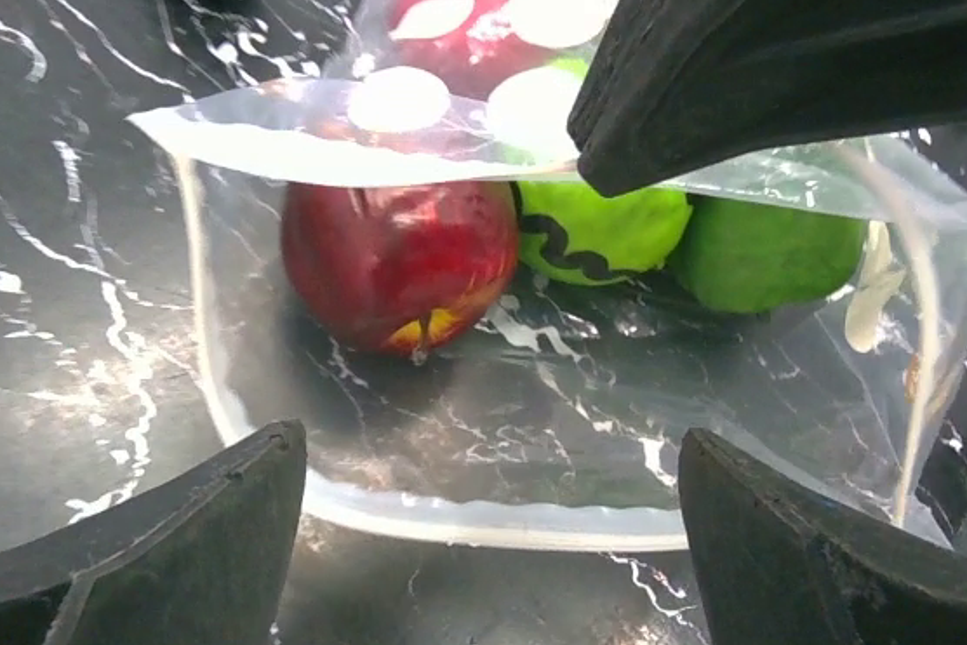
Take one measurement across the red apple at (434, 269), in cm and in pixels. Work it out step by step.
Actual span ≈ 6.9 cm
Edge pixels: (288, 271), (515, 269)
Span in the image = √((515 - 288)² + (271 - 269)²) = 227 px
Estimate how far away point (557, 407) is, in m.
0.276
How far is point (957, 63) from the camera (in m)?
0.106
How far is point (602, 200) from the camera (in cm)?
24.4
